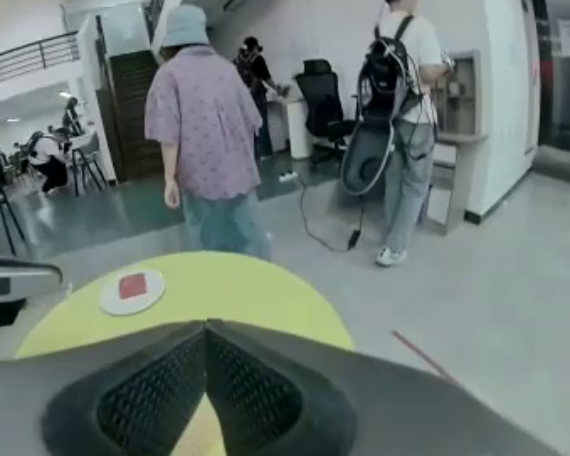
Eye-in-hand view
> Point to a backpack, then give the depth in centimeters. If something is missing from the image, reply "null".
(385,74), 127 centimetres
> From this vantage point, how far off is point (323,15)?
241 centimetres
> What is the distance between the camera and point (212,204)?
110 centimetres
